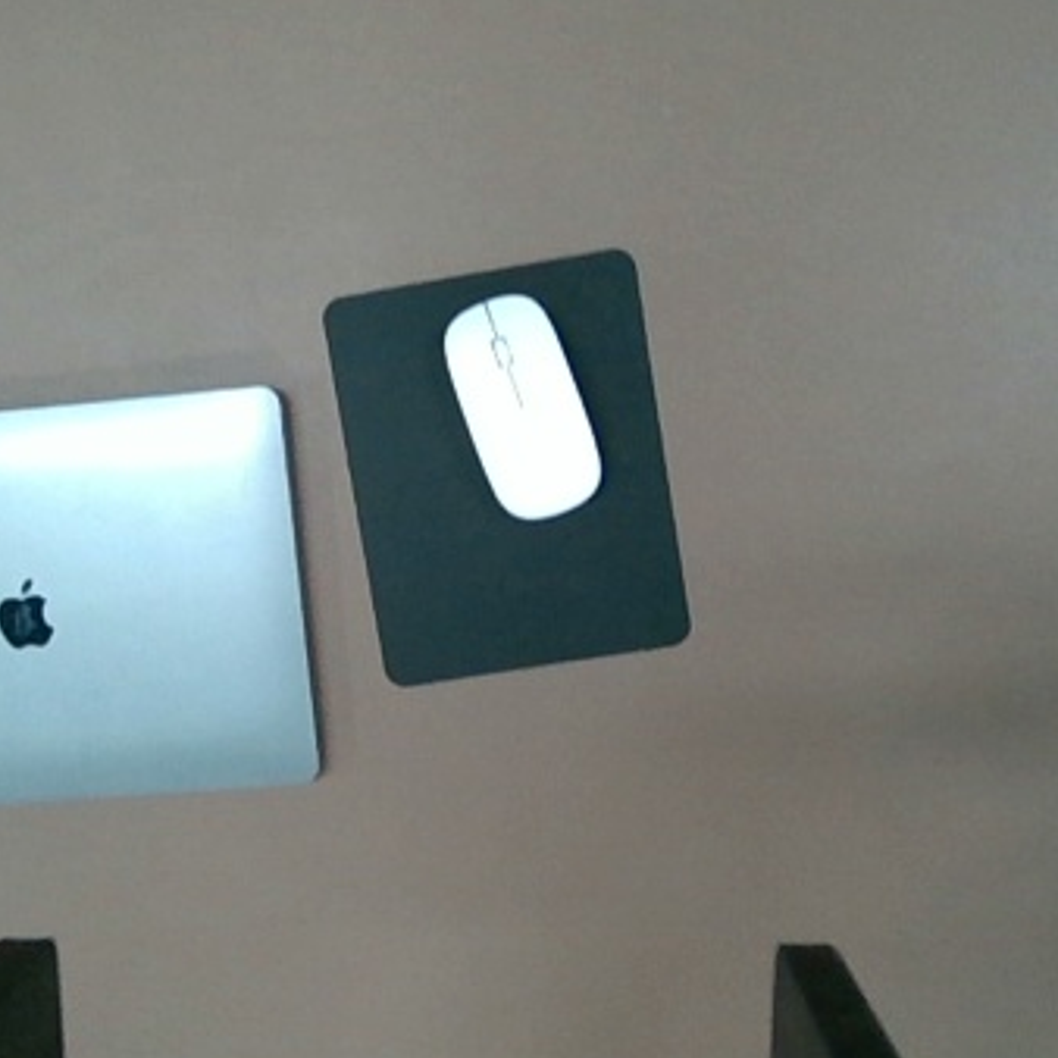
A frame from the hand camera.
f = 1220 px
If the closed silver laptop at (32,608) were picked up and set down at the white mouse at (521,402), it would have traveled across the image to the right.
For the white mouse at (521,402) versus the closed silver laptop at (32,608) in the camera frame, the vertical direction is up.
